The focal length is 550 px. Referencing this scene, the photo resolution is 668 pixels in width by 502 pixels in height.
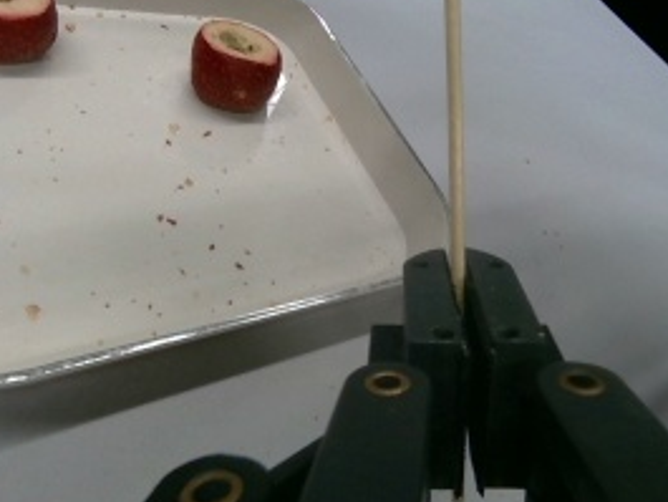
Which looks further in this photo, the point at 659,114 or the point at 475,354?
the point at 659,114

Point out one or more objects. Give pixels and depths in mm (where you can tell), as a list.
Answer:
- white tray [114,329]: 134 mm
- thin wooden skewer [454,114]

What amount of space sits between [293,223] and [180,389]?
0.203ft

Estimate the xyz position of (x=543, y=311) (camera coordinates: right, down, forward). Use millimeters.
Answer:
(75, 22, 189)

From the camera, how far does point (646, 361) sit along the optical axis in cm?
19.0

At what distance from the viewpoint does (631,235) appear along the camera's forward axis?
9.38 inches

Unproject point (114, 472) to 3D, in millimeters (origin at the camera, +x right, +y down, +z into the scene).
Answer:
(-45, 46, 118)

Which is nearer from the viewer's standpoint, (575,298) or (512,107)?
(575,298)

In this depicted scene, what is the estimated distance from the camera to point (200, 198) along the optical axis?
0.547 ft

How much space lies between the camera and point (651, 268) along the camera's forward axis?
228 mm

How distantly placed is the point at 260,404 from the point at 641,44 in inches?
16.80

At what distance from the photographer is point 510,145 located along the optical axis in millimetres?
251

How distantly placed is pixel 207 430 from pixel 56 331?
4.0 centimetres

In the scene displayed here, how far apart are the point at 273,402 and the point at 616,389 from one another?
0.302 ft

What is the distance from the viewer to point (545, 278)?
0.200 metres

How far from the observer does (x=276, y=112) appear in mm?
203

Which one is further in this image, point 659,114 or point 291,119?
point 659,114

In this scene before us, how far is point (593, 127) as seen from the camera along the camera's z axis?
0.963 feet
